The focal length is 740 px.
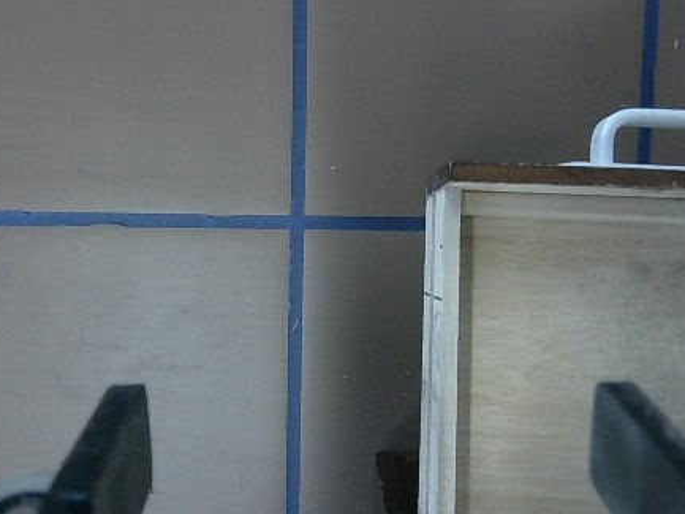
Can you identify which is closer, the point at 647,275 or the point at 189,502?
the point at 647,275

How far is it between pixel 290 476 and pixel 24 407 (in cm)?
19.6

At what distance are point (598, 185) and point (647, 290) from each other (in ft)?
0.317

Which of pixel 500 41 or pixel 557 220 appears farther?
pixel 500 41

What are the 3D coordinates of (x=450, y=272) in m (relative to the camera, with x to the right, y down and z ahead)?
(0.053, 0.008, 0.369)

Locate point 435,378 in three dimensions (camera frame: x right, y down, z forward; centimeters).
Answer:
(4.8, 6.2, 38.4)

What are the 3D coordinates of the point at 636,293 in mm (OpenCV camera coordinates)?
(162, 20, 416)

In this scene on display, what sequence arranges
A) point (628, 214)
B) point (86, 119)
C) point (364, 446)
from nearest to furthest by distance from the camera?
point (628, 214)
point (86, 119)
point (364, 446)

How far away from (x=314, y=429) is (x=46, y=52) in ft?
1.058

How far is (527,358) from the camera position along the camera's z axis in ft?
1.355

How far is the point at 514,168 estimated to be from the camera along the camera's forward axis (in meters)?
0.349

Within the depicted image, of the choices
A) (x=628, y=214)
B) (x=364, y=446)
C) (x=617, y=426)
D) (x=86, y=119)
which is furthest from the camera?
(x=364, y=446)

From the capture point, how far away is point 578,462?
0.414m

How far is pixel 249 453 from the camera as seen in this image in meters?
0.536

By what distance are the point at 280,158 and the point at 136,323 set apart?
0.507 feet

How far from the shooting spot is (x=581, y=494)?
41.4cm

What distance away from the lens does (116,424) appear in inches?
4.98

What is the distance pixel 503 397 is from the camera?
0.412m

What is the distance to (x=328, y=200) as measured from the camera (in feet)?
1.687

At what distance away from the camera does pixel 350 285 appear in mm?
522

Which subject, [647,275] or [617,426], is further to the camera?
[647,275]

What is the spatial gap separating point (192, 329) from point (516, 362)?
0.754 ft

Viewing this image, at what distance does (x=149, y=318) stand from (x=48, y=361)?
0.079m
